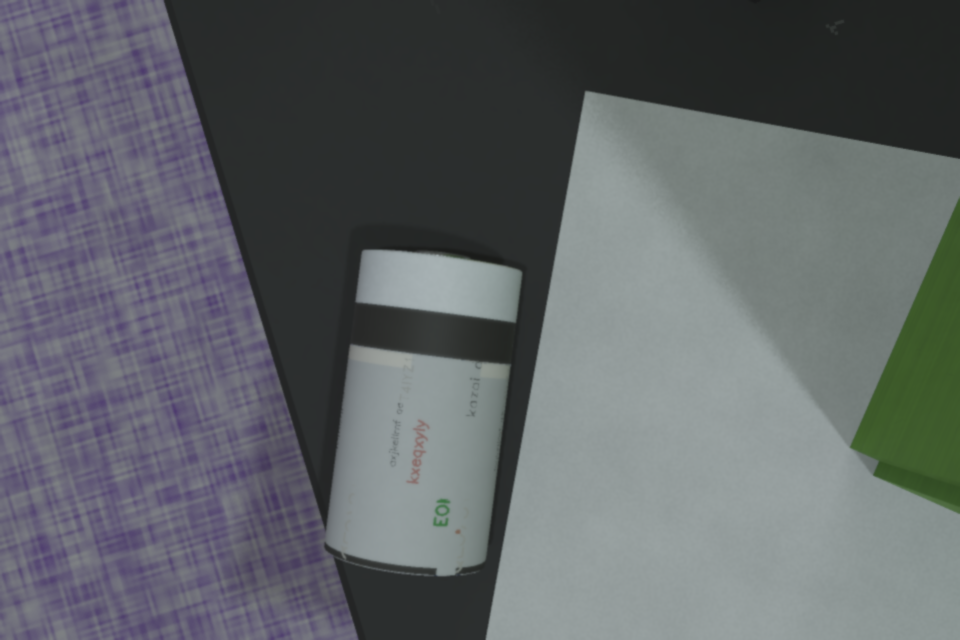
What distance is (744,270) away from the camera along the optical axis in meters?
0.241

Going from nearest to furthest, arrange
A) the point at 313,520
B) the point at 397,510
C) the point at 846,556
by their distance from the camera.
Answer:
the point at 397,510
the point at 846,556
the point at 313,520

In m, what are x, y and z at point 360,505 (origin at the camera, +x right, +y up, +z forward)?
(-0.023, -0.036, 0.211)

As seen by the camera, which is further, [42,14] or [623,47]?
[42,14]

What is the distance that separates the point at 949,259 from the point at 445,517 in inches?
4.68

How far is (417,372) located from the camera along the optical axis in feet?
0.685

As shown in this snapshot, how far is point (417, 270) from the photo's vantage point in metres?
0.209

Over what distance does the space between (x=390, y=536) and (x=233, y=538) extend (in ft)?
2.522

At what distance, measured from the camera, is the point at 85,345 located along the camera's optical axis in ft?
3.086

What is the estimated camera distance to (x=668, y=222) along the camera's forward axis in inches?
9.51

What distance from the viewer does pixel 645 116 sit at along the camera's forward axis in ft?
0.794

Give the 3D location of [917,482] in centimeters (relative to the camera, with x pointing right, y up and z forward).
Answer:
(8.7, -3.2, 21.8)

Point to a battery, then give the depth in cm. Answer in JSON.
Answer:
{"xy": [422, 412], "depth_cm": 20.9}

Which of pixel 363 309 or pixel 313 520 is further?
pixel 313 520

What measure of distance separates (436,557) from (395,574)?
35mm

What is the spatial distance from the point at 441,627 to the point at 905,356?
115 mm

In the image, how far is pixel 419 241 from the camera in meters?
0.242

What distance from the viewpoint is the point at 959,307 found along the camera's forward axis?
21.6cm
